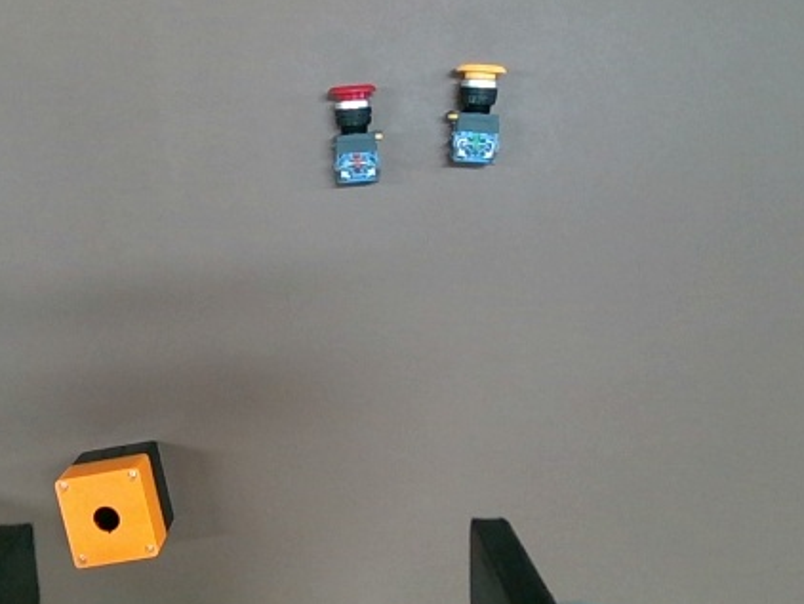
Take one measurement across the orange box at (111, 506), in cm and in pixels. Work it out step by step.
Actual size ≈ 8.7 cm
Edge pixels: (61, 516), (167, 495)
Size in the image = √((167 − 61)² + (516 − 495)²) = 108 px
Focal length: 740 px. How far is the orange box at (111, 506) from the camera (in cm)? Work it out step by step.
Depth = focal length × actual size ÷ size in the image = 740 × 8.7 ÷ 108 = 59.6 cm
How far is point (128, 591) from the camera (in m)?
0.671
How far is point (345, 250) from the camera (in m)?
0.619
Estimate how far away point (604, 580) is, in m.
0.647
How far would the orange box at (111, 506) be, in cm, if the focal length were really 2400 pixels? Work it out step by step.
Depth = focal length × actual size ÷ size in the image = 2400 × 8.7 ÷ 108 = 193.3 cm
